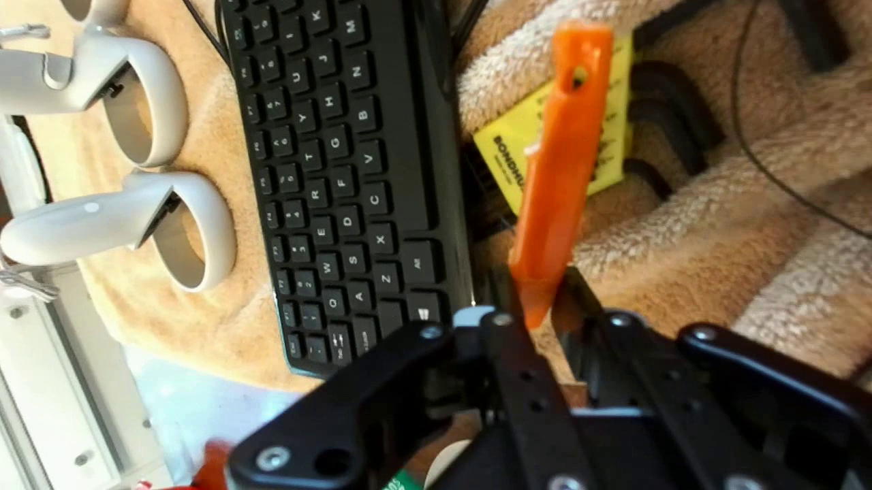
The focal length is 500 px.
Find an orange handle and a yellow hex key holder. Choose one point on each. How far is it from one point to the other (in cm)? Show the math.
Orange handle: at (566, 149), depth ≈ 12.7 cm
Yellow hex key holder: at (504, 156), depth ≈ 20.5 cm
Gap in the image plane ≈ 1.3 cm
Depth gap = 20.5 − 12.7 = 7.8 cm
Straight-line distance = √(gap in the image plane² + depth gap²) = √(1.3² + 7.8²) = 7.9 cm
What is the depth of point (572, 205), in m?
0.14
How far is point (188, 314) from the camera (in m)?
0.46
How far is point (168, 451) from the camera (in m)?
0.64
